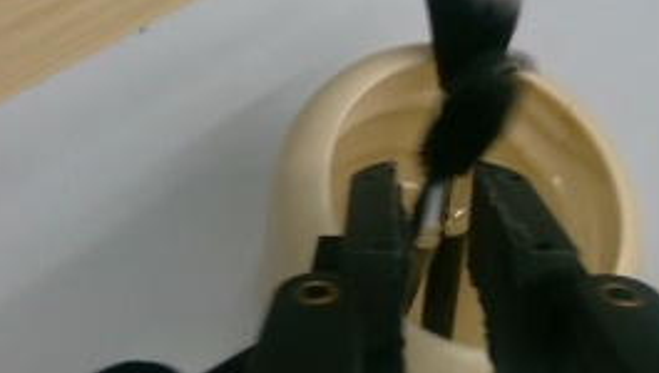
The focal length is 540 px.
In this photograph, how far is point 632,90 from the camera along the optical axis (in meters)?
0.276

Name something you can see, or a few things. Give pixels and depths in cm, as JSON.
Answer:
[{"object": "black-bristled brush", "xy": [466, 110], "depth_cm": 11.0}]

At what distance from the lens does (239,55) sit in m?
0.251

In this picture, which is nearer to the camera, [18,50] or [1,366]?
[1,366]

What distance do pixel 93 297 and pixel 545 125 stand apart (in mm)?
167

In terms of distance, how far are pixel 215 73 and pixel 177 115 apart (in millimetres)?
26

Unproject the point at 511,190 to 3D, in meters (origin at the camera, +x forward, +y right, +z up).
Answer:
(0.098, 0.034, -0.001)

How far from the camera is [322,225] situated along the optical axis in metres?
0.111

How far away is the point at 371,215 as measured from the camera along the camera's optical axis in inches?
3.66

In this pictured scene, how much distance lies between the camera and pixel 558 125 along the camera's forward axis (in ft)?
0.503

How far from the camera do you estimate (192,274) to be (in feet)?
0.693

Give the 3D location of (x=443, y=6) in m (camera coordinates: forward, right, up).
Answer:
(0.124, 0.027, 0.042)

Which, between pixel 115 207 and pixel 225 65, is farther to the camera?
pixel 225 65

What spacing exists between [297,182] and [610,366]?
83 mm

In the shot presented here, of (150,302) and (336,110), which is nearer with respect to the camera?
(336,110)

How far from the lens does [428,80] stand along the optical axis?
152 millimetres

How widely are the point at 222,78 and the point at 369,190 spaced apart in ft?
0.489

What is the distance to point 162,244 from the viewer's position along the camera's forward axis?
0.214 metres
